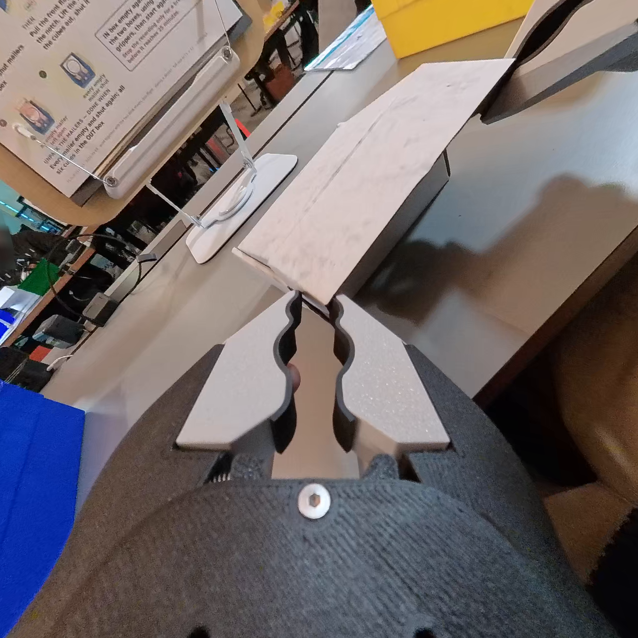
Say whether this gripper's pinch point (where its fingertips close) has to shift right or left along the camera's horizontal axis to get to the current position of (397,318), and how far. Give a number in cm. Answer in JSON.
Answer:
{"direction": "right", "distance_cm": 5.2}

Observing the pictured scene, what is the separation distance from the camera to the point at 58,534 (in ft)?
0.785

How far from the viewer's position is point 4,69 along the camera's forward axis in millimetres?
263

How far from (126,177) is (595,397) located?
46.7 centimetres

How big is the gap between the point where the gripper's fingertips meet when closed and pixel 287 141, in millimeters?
453

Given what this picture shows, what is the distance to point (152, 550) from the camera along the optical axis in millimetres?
44

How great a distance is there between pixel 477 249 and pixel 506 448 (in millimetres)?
142

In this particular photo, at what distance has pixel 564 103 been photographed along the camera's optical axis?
190 millimetres

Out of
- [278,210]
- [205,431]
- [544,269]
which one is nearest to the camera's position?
[205,431]

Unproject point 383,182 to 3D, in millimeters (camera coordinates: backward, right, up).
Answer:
(-136, 33, 70)

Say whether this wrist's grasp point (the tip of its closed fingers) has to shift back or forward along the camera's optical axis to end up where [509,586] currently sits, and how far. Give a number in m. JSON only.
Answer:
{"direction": "back", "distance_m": 0.112}

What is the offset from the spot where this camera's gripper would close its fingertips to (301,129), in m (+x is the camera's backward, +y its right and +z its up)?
(-0.323, -0.030, 0.323)

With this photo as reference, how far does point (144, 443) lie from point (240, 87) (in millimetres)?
6458

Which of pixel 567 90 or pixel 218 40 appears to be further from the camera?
pixel 218 40

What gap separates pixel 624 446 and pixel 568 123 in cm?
20.6

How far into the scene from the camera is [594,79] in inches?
7.32

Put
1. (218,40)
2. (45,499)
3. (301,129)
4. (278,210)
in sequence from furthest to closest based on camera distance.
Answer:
(301,129)
(218,40)
(45,499)
(278,210)

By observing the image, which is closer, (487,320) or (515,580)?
(515,580)

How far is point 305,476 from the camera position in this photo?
158 millimetres

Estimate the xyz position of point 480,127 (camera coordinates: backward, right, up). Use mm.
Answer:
(-225, 136, 160)

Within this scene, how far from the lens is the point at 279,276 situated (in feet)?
0.517

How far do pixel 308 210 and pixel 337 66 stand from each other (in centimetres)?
57.5

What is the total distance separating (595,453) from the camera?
0.167 m

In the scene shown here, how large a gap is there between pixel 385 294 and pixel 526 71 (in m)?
0.131

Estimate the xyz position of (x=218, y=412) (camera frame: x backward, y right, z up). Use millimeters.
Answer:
(-71, -27, -25)

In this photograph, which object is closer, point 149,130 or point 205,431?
point 205,431

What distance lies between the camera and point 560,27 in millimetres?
116
